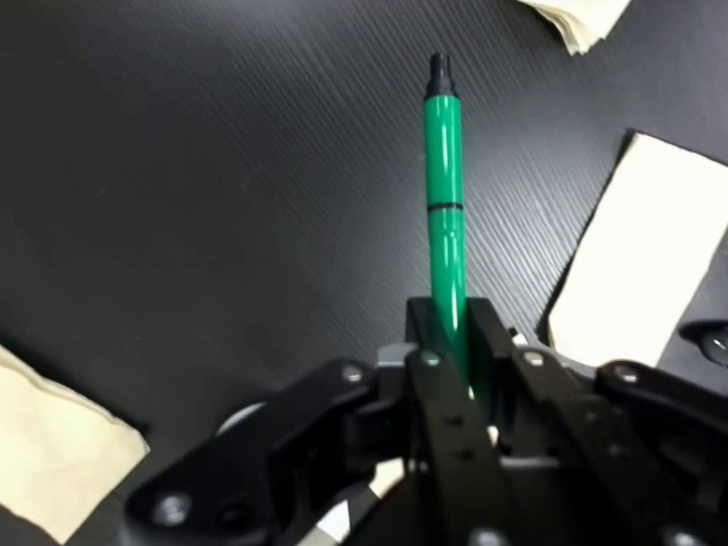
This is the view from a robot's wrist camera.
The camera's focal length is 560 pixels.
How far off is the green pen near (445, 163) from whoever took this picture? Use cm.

about 15.9cm

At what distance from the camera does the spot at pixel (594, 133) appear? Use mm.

about 380mm

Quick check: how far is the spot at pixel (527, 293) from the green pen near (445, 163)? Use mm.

about 276mm

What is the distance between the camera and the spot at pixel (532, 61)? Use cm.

about 35.4cm

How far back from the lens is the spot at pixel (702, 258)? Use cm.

about 43.1cm

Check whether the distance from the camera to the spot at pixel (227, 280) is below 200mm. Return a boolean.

false

